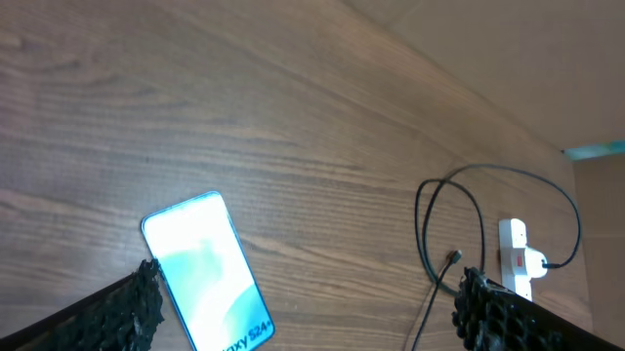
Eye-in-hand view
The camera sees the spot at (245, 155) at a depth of 0.349 m.
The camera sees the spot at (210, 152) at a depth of 0.328 m.
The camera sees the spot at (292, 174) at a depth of 0.377 m.
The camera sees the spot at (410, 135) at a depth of 0.511 m.
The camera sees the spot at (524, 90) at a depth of 0.637 m.
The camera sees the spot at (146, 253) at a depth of 0.280 m.
